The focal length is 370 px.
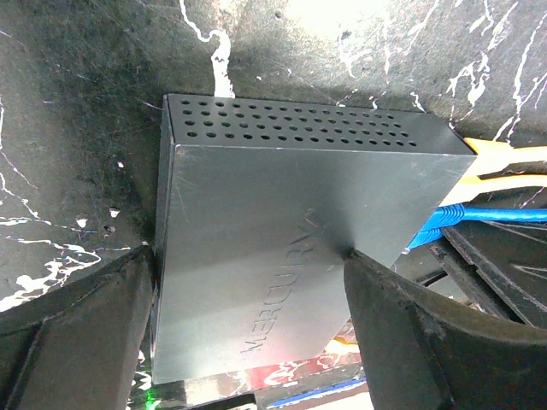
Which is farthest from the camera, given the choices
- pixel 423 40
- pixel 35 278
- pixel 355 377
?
pixel 355 377

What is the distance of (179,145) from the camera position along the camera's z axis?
0.089 metres

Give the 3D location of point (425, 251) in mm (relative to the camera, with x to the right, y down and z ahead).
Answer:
(89, 27, 221)

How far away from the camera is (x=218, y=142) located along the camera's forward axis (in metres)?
0.093

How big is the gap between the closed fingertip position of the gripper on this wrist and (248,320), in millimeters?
37

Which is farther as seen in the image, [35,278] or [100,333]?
[35,278]

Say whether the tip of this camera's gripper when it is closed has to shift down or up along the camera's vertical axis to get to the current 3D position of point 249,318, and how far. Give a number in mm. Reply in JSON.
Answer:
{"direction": "down", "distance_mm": 31}

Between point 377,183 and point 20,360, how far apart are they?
0.333 ft

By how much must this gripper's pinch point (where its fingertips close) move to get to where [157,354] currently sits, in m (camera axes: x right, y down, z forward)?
(-0.043, 0.050, 0.017)

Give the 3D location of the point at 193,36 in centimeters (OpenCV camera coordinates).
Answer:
(-2.1, -4.4, 9.5)

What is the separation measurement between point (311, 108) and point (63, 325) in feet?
0.295

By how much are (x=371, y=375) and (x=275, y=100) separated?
91mm

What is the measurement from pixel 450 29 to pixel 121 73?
9.9 centimetres

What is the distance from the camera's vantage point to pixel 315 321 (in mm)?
183

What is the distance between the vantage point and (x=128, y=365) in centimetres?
11.3

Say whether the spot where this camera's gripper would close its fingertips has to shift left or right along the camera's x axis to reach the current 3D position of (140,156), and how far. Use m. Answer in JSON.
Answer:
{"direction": "left", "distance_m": 0.033}

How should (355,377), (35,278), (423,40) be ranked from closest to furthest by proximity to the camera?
(423,40) < (35,278) < (355,377)

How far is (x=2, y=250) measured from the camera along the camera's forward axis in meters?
0.129

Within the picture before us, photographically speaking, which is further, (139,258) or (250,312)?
(250,312)

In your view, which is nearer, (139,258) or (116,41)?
(116,41)

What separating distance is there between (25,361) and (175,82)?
76 mm

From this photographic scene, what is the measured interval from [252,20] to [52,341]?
8.8 cm

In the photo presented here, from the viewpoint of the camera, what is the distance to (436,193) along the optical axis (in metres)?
0.132

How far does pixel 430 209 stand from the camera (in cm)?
13.8

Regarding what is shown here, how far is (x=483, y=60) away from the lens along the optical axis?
0.128m

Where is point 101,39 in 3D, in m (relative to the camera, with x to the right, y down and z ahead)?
(-0.043, -0.041, 0.089)

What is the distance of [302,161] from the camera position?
0.103m
